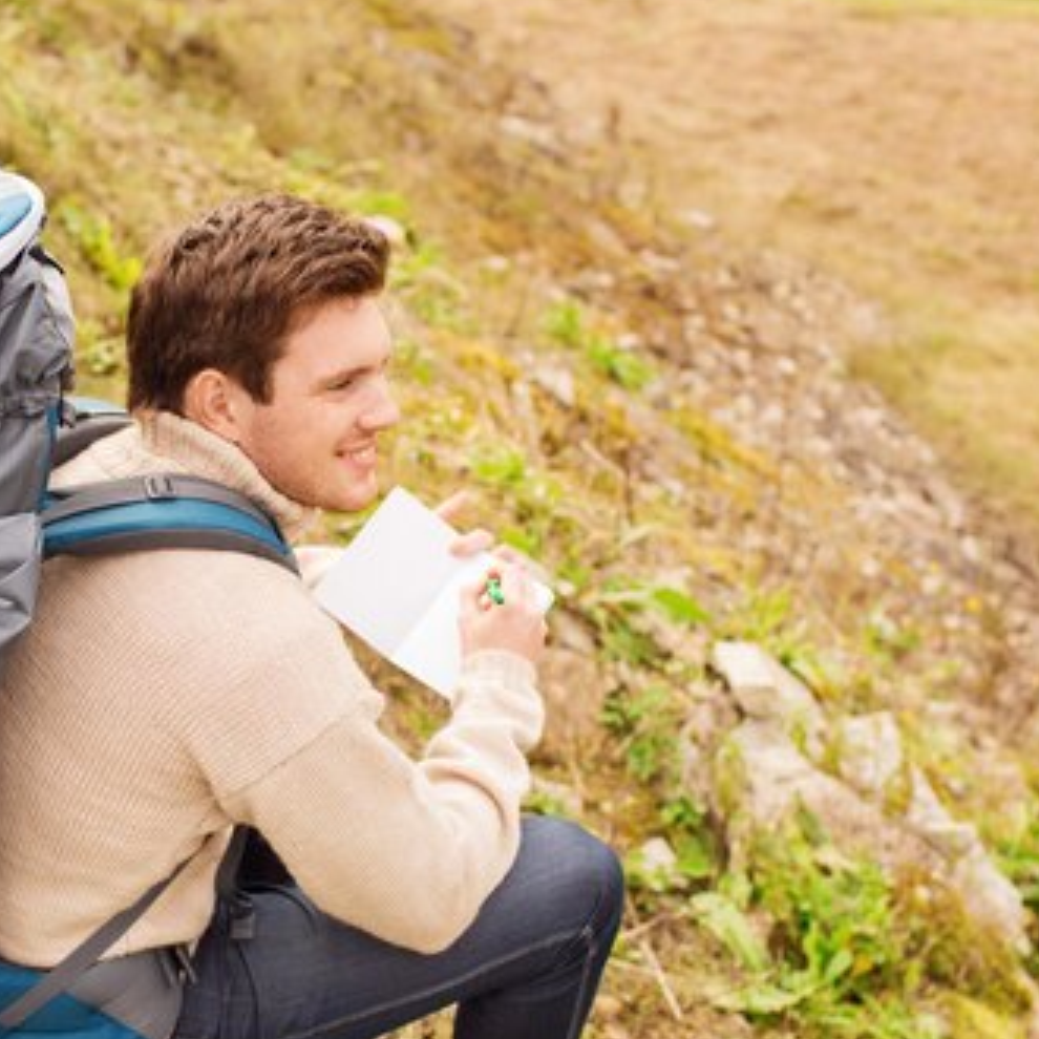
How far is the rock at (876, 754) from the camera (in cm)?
534.8
